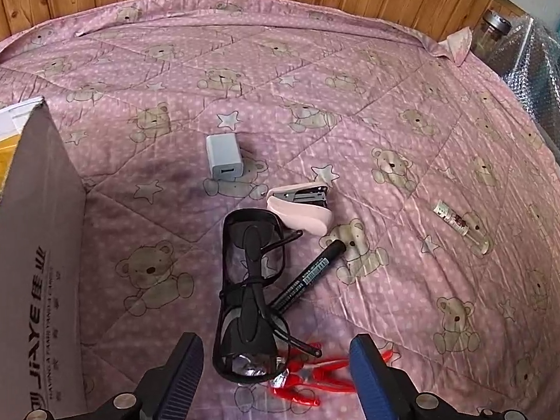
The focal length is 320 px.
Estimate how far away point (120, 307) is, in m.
0.228
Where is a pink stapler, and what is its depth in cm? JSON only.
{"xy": [301, 210], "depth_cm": 26.6}
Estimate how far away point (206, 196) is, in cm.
28.3
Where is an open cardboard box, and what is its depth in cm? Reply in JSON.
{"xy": [33, 270], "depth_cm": 15.1}
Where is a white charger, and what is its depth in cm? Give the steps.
Pixel: (223, 156)
Endpoints: (207, 160), (241, 155)
Apparent span = sqrt((241 - 207)^2 + (160 - 155)^2) = 34 px
True span: about 3.2 cm
Distance = focal length * true span / apparent span = 320 * 3.2 / 34 = 30.1 cm
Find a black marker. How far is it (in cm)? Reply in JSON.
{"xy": [308, 277], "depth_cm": 25.1}
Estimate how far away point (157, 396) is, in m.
0.080
